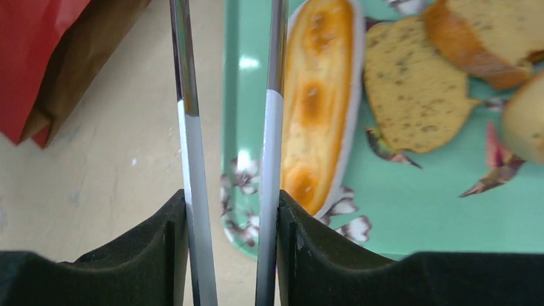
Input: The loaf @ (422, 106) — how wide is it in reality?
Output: 6.7 cm
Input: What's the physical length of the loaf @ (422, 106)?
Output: 11.0 cm
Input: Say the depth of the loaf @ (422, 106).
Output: 25.5 cm
